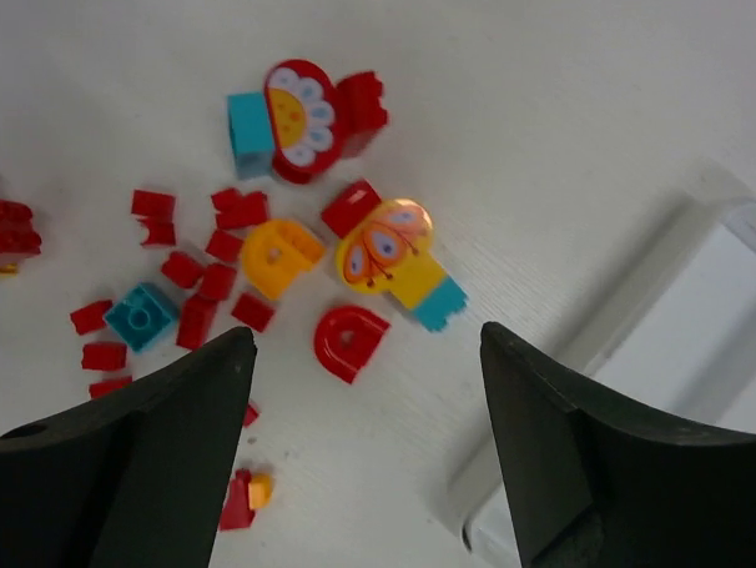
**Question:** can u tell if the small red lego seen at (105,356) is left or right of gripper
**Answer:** Left

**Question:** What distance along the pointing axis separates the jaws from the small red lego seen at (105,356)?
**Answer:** 3 inches

